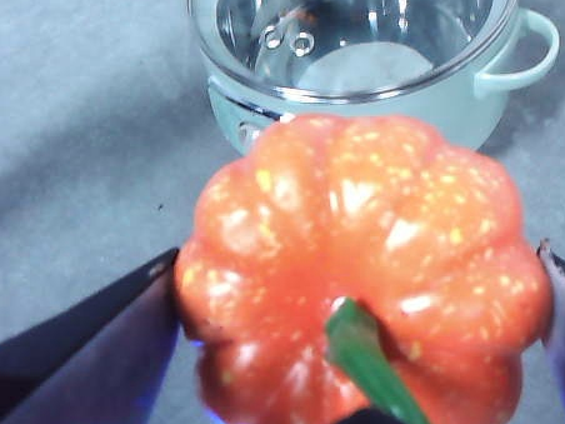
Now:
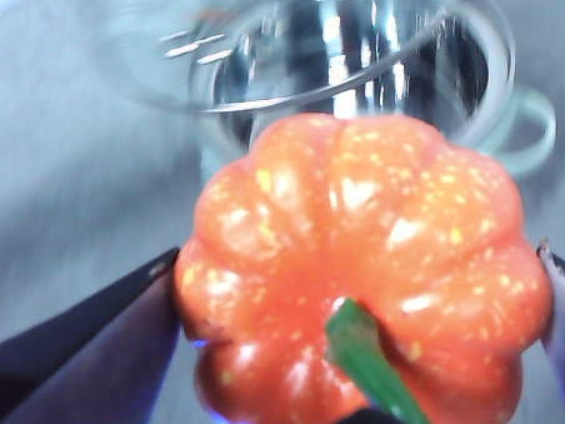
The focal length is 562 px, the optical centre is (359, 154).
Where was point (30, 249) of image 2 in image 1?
[45, 176]
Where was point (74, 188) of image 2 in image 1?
[83, 117]
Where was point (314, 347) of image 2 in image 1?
moved
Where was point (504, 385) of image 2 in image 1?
on the gripper
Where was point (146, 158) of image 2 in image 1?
[153, 88]
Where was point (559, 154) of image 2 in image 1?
[562, 77]
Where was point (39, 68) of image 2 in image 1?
[40, 1]
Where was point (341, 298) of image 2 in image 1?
moved
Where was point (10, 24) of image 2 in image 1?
out of view
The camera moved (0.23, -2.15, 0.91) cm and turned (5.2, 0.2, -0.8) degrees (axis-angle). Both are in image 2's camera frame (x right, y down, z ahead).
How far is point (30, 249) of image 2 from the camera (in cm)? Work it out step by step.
In image 1: (45, 176)
Lens distortion: small
Without the rotation = (45, 176) rotated by (-5.2, -0.2, 0.8) degrees = (39, 223)
Disparity in y = 223 - 249 = -26 px
Pixels from centre = 223 - 154 = 69 px
Depth = (focal length * move down - pixels from centre * move ahead) / disparity = (562 * (-2.15) - 69 * 0.91) / (-26) = (-1208.3 - 62.79) / (-26) = -1271.09 / (-26) = 48.9 cm
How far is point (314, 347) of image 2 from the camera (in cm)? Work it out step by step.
In image 1: it moved, so can't triangulate
Depth: about 9.1 cm
